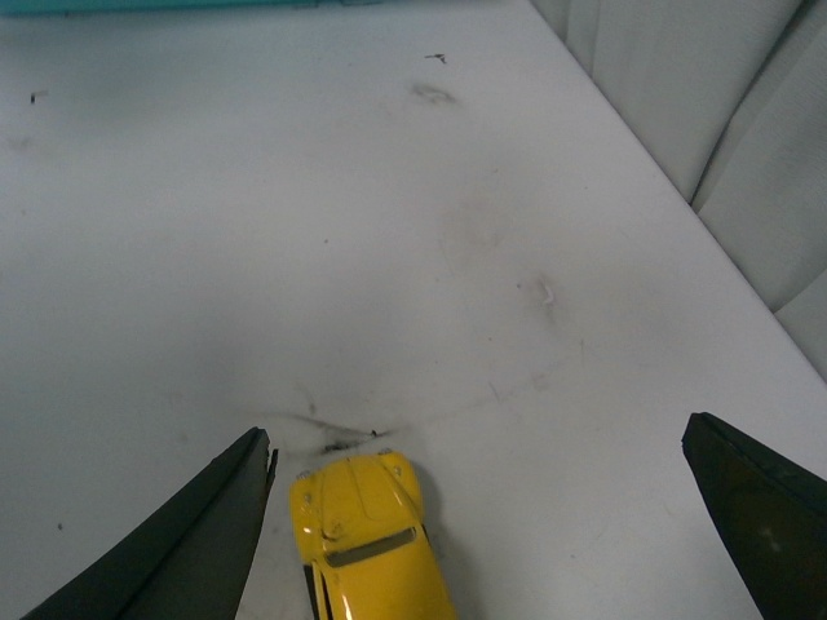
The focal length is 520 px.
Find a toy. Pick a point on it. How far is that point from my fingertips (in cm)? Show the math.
Where the fingertips would meet: at (454, 431), depth: about 10.0 cm
Toy: at (365, 530), depth: about 16.3 cm
Ahead = object depth - fingertip depth = 16.3 - 10.0 = 6.3 cm
Right of the fingertips: about -2.3 cm
Down from the fingertips: about 4.5 cm
Distance = sqrt(ahead^2 + right^2 + down^2) = sqrt(6.3^2 + (-2.3)^2 + 4.5^2) = 8.1 cm
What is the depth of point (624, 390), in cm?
23.6
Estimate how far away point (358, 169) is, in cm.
30.2
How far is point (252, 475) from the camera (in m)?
0.094
